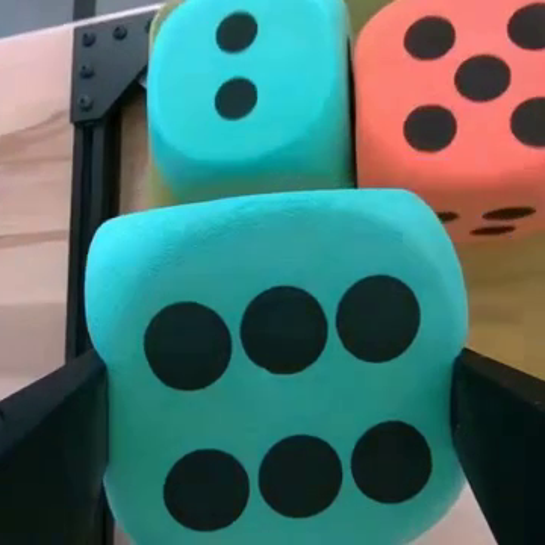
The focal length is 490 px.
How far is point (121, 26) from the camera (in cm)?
27.5
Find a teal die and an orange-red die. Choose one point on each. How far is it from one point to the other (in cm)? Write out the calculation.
Teal die: at (249, 111), depth ≈ 18.0 cm
Orange-red die: at (483, 84), depth ≈ 15.8 cm
Gap across the image ≈ 7.6 cm
Depth gap = 18.0 - 15.8 = 2.2 cm
Straight-line distance = √(gap across the image² + depth gap²) = √(7.6² + 2.2²) = 7.9 cm
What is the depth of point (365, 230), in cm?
9.3
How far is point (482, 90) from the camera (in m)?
0.158
